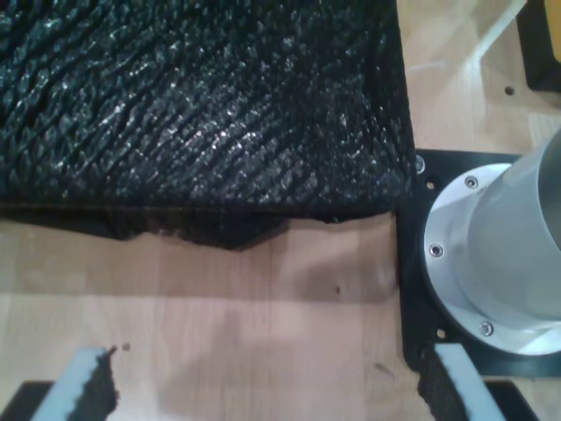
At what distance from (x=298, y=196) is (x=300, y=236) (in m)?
0.095

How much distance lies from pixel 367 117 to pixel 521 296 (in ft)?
0.403

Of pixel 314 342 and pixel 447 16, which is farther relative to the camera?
pixel 447 16

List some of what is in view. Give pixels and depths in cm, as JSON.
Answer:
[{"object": "black plate", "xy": [412, 288], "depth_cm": 33.4}]

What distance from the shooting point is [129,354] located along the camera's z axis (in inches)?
12.30

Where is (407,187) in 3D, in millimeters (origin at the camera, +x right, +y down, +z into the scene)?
(61, -13, 259)

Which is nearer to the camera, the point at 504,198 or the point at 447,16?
the point at 504,198

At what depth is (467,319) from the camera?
321 millimetres

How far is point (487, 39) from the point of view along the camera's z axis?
1.318 feet

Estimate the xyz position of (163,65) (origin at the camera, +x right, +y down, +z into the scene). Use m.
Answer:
(-0.057, -0.073, 0.261)

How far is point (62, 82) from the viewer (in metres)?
0.253

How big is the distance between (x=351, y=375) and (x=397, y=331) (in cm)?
4.0

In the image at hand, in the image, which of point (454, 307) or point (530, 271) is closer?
point (530, 271)

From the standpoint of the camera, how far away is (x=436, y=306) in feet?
1.091

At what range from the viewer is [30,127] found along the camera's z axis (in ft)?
0.805

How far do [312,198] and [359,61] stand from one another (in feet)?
0.259

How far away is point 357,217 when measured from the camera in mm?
267

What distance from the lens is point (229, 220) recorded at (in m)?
0.297
